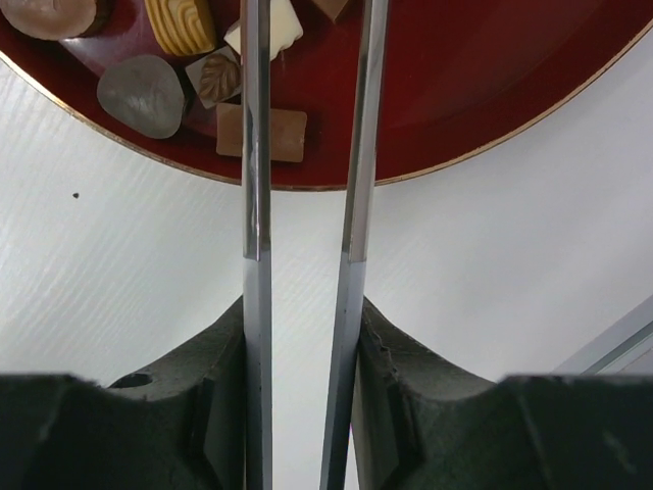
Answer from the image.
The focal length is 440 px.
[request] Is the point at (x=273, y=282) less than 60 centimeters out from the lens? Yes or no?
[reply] yes
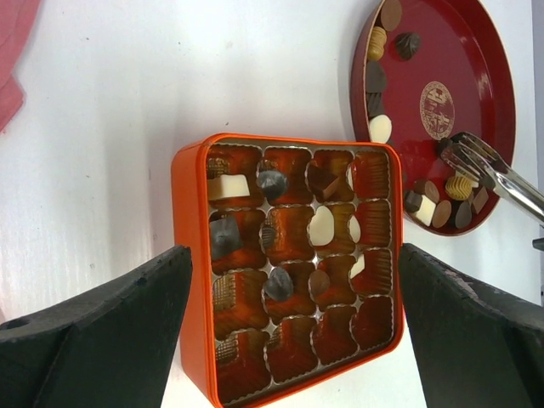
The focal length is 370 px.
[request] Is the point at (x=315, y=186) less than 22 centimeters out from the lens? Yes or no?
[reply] no
